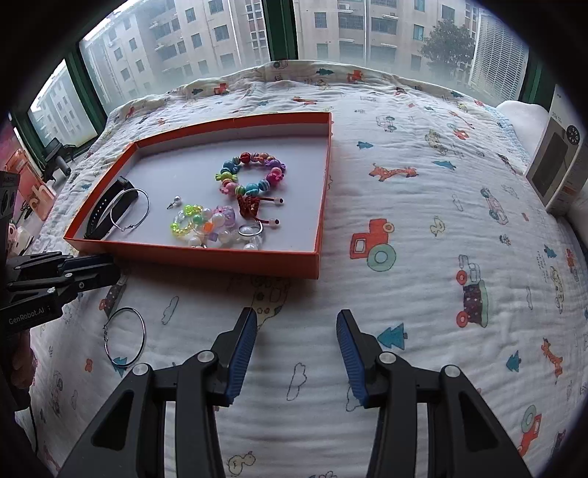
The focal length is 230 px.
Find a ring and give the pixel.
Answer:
(251,230)

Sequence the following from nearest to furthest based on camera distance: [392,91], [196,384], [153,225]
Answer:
[196,384]
[153,225]
[392,91]

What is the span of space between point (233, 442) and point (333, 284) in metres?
0.12

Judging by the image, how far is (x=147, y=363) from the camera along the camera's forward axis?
4.69 inches

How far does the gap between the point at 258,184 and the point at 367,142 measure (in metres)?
0.14

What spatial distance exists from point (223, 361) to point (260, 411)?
5.5cm

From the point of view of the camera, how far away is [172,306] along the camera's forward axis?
0.466 ft

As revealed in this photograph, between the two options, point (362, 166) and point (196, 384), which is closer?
point (196, 384)

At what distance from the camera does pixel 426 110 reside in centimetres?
26.7

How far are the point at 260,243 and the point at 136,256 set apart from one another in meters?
0.11

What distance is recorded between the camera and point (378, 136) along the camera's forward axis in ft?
0.76

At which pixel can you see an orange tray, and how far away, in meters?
[221, 257], 0.131 meters

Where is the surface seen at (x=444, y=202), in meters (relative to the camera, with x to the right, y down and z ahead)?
(0.137, -0.048, 0.171)

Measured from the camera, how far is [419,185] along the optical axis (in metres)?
0.18

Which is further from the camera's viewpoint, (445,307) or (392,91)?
(392,91)

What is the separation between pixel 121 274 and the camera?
0.16 meters

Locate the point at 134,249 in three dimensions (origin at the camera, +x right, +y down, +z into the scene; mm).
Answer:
(-125, -4, 143)

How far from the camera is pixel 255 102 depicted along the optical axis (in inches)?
12.12

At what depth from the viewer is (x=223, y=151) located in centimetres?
23.6
